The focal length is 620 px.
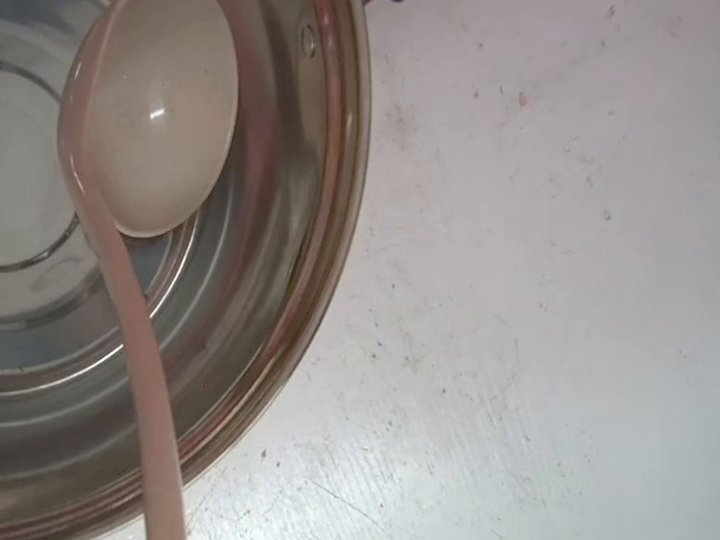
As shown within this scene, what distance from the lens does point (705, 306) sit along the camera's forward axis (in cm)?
42.7

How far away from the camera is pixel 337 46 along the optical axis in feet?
0.715

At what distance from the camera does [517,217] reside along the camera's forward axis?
14.93 inches

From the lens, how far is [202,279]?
28.2cm

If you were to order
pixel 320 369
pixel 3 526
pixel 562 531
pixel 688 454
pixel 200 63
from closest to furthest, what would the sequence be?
1. pixel 3 526
2. pixel 200 63
3. pixel 320 369
4. pixel 562 531
5. pixel 688 454

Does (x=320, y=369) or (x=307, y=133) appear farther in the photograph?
(x=320, y=369)

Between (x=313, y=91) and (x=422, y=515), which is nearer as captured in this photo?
(x=313, y=91)

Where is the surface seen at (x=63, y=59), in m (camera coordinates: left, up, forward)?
(0.137, 0.093, 0.278)

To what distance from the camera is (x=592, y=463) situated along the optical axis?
400 millimetres

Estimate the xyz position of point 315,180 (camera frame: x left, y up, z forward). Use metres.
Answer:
(0.017, 0.028, 0.224)

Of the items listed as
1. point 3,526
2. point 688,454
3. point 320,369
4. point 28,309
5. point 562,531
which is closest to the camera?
point 3,526

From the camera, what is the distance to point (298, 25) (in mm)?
228

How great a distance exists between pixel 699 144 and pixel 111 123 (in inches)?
13.07

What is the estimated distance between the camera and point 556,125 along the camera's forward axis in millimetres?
388

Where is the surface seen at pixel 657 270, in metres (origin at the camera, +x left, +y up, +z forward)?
(-0.157, -0.004, 0.414)

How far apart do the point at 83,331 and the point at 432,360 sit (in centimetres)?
18.7

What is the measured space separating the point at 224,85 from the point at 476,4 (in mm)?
162

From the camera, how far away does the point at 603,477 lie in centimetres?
40.3

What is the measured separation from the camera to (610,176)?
1.317ft

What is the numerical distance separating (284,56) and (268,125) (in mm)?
26

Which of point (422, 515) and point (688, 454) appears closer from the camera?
point (422, 515)

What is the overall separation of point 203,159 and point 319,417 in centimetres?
14.2

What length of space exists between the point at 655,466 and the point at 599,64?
215 mm
